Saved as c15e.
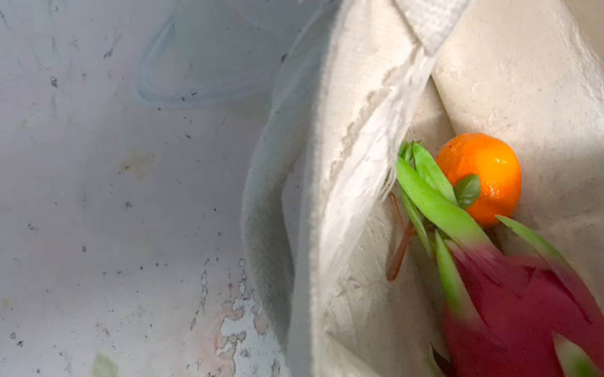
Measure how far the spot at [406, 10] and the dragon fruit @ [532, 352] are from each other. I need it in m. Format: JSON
{"result_m": 0.173}

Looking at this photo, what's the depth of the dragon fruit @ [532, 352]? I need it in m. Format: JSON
{"result_m": 0.193}

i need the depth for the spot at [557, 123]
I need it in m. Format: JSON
{"result_m": 0.262}

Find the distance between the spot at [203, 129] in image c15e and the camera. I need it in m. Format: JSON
{"result_m": 0.336}

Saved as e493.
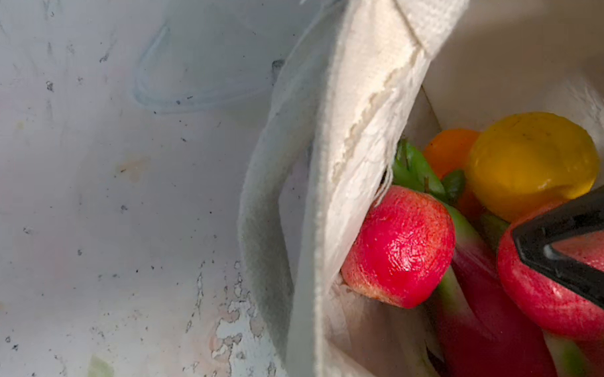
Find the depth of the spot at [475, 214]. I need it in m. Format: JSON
{"result_m": 0.231}

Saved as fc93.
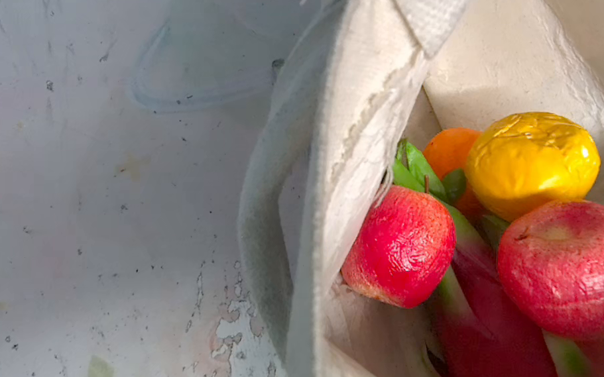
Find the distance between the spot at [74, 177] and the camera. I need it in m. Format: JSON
{"result_m": 0.322}

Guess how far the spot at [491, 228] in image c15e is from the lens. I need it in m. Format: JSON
{"result_m": 0.249}

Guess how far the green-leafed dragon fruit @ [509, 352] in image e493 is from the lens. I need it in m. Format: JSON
{"result_m": 0.199}

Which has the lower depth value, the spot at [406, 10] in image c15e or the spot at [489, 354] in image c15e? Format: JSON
{"result": "spot at [406, 10] in image c15e"}

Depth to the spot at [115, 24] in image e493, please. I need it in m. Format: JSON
{"result_m": 0.358}

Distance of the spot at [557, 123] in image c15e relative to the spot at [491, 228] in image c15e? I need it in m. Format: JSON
{"result_m": 0.077}

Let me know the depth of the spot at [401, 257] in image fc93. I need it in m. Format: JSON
{"result_m": 0.181}

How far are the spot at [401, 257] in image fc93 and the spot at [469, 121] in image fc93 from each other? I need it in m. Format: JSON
{"result_m": 0.150}

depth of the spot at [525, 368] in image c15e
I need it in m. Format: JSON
{"result_m": 0.195}

